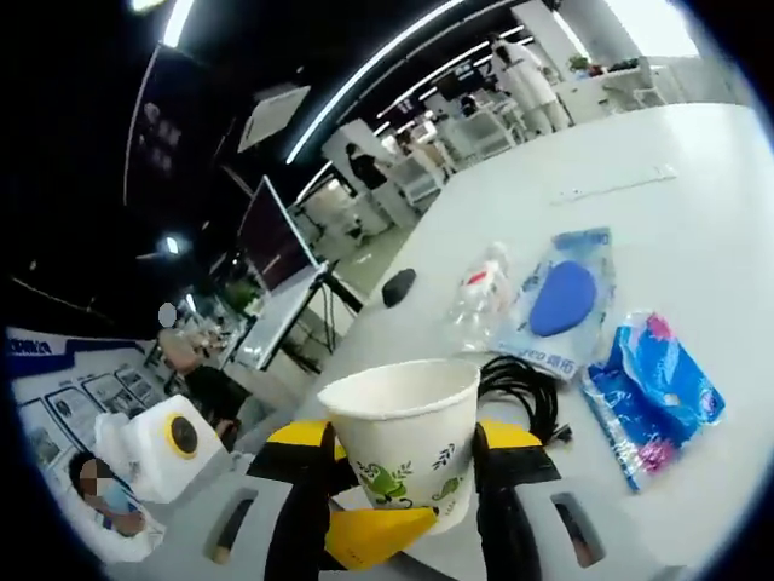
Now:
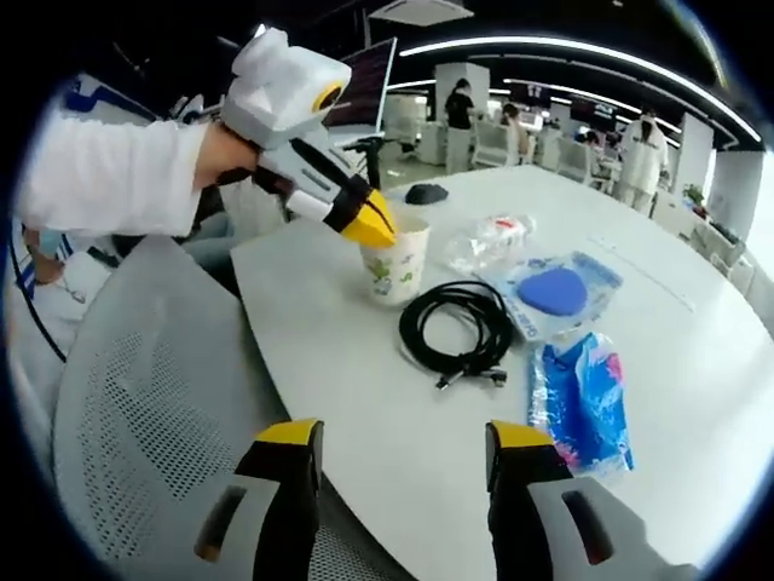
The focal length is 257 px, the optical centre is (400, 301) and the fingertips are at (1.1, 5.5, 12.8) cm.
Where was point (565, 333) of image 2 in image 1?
[597, 340]
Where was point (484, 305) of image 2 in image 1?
[516, 376]
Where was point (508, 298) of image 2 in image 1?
[529, 350]
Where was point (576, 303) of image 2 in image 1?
[587, 293]
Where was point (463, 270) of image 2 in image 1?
[476, 349]
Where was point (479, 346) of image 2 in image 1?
[532, 419]
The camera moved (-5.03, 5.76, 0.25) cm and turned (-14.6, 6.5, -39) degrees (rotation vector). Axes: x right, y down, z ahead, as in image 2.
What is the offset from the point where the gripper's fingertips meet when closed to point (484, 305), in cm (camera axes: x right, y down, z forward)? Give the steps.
In image 1: (516, 376)
Lens distortion: small
With the camera's turn undone = (516, 376) rotated by (14.6, -6.5, 39) degrees = (433, 353)
Shift in x = 433 − 484 = -51 px
Pixels from centre = 433 − 400 = 33 px
Depth = (focal length × move right − pixels from centre × move ahead) ÷ shift = (257 × (-5.03) − 33 × 0.25) ÷ (-51) = (-1292.71 − 8.25) ÷ (-51) = -1300.96 ÷ (-51) = 25.5 cm
Right of the camera ≈ 8.7 cm
Down from the camera ≈ 0.4 cm
From the fingertips = (right, down, depth) − fingertips = (8.7, 0.4, 25.5) − (1.1, 5.5, 12.8) = (7.6, -5.1, 12.7) cm
Between the fingers? no
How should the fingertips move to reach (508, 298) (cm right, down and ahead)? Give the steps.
In image 1: (529, 350)
Lens distortion: small
With the camera's turn undone = (529, 350) rotated by (14.6, -6.5, 39) degrees = (458, 343)
Shift in x = 458 − 508 = -50 px
Pixels from centre = 458 − 400 = 58 px
Depth = (focal length × move right − pixels from centre × move ahead) ÷ shift = (257 × (-5.03) − 58 × 0.25) ÷ (-50) = (-1292.71 − 14.5) ÷ (-50) = -1307.21 ÷ (-50) = 26.1 cm
Right of the camera ≈ 11.7 cm
Down from the camera ≈ -0.3 cm
From the fingertips = (right, down, depth) − fingertips = (11.7, -0.3, 26.1) − (1.1, 5.5, 12.8) = (10.6, -5.8, 13.3) cm
Between the fingers? no
